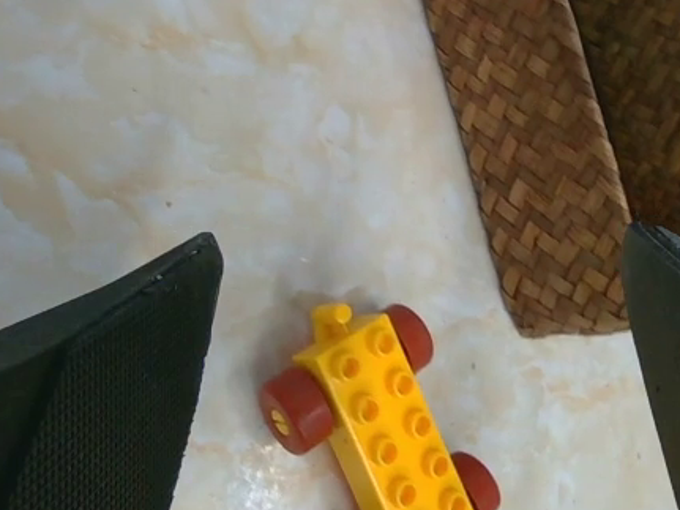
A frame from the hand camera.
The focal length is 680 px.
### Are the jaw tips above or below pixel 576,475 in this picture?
The jaw tips appear above pixel 576,475 in the picture.

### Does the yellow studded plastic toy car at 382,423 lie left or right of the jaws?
To bring the tool in line with the yellow studded plastic toy car at 382,423, nudge it left.

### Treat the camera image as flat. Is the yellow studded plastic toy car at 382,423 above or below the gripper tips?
In the camera image, the yellow studded plastic toy car at 382,423 is below the gripper tips.

